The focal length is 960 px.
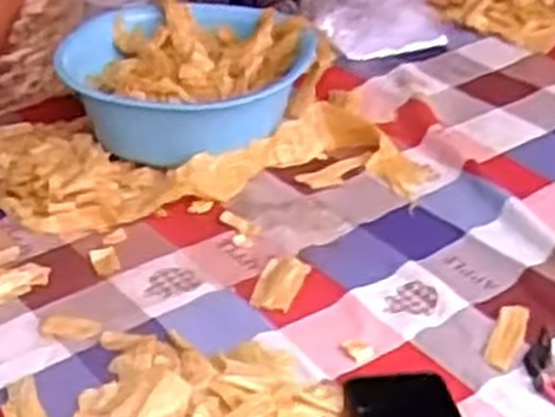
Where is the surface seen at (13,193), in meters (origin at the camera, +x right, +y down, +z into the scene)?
(-0.262, -0.015, 0.944)

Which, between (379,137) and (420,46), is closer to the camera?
(379,137)

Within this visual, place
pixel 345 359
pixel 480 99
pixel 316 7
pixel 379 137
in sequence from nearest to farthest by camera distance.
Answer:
pixel 345 359
pixel 379 137
pixel 480 99
pixel 316 7

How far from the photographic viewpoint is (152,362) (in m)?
0.732

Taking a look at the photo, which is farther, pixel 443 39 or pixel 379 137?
pixel 443 39

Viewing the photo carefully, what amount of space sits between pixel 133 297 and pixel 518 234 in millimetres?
350

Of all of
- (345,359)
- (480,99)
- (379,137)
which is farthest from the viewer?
(480,99)

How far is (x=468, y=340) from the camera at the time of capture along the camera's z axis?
77.8cm

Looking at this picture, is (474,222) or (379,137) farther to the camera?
(379,137)

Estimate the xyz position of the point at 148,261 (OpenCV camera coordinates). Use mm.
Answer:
(-117, 48, 875)

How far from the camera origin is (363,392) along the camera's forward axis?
2.358 feet

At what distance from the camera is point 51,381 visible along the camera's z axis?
747 mm

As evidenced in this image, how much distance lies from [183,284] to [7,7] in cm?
68.2

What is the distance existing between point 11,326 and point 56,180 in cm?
19.7

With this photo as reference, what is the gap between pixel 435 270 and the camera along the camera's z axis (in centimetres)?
85.6

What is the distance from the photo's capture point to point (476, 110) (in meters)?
1.113

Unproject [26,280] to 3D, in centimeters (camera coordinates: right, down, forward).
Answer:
(-22.0, 6.3, 83.6)

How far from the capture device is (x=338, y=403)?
2.337ft

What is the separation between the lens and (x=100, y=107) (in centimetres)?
96.8

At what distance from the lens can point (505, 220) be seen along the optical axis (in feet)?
2.961

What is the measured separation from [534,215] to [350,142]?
0.205 m

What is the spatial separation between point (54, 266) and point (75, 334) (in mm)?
93

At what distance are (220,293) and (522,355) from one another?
10.03 inches
